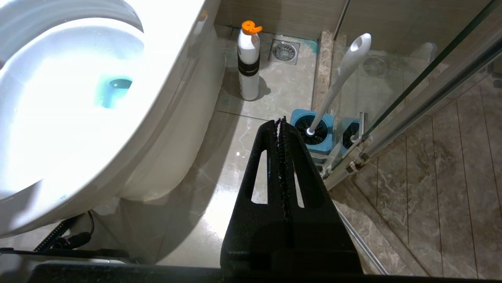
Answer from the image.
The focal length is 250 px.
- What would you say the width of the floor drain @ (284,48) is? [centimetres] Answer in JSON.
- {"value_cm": 9.4}
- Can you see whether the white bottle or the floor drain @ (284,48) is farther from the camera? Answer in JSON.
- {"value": "floor drain"}
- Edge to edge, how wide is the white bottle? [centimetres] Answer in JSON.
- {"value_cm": 5.6}
